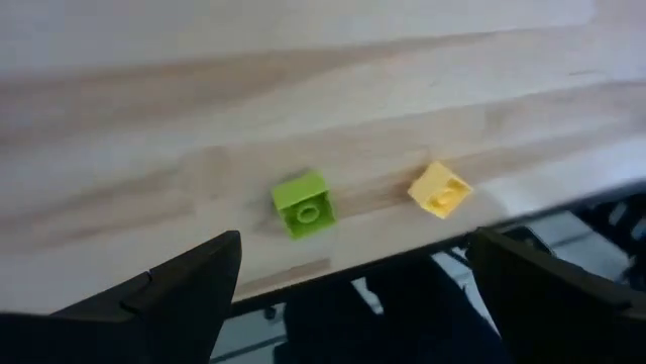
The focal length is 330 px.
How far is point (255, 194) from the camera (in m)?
0.207
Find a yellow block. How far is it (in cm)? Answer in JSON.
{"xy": [439, 190], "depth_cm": 23.4}
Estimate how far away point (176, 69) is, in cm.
14.8
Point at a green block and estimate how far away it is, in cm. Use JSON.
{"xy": [304, 205], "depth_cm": 19.6}
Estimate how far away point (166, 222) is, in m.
0.196
